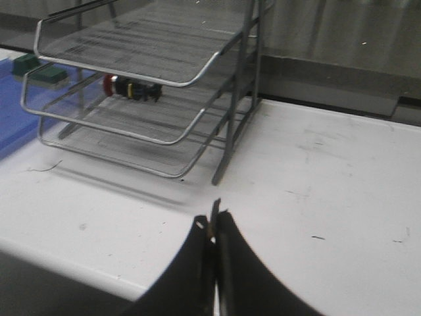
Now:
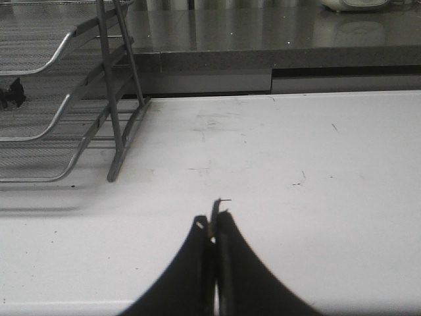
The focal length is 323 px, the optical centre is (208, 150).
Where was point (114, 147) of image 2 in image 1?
[221, 147]
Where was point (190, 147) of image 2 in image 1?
[292, 166]
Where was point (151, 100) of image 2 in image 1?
[262, 101]
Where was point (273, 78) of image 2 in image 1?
[398, 104]
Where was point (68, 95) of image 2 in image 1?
[203, 109]
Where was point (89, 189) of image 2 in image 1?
[195, 187]
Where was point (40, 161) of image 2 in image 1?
[158, 146]
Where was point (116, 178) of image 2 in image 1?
[219, 183]
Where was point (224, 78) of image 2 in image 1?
[343, 94]
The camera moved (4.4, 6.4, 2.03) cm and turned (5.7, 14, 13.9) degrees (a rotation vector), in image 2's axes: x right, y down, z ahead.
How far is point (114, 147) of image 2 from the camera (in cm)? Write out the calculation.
In image 1: (221, 147)
Lens distortion: small
With the camera's turn undone = (221, 147) rotated by (-5.7, -14, -13.9) degrees = (145, 186)
Parallax in y = 186 - 147 = 39 px
Pixels from centre = 186 - 150 = 36 px
Depth = (focal length * move down - pixels from centre * move ahead) / parallax = (323 * 6.4 - 36 * 2.03) / 39 = (2067.2 - 73.08) / 39 = 1994.12 / 39 = 51.1 cm
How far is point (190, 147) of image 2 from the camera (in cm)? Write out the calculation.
In image 1: (292, 166)
Lens distortion: small
With the camera's turn undone = (292, 166) rotated by (-5.7, -14, -13.9) degrees = (217, 186)
Parallax in y = 186 - 147 = 39 px
Pixels from centre = 186 - 150 = 36 px
Depth = (focal length * move down - pixels from centre * move ahead) / parallax = (323 * 6.4 - 36 * 2.03) / 39 = (2067.2 - 73.08) / 39 = 1994.12 / 39 = 51.1 cm
